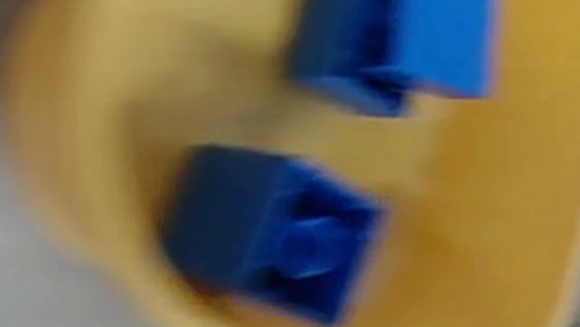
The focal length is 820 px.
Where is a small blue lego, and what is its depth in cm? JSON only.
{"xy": [261, 226], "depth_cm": 17.6}
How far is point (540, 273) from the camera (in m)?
0.228
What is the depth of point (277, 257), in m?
0.181
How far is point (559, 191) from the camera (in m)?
0.232
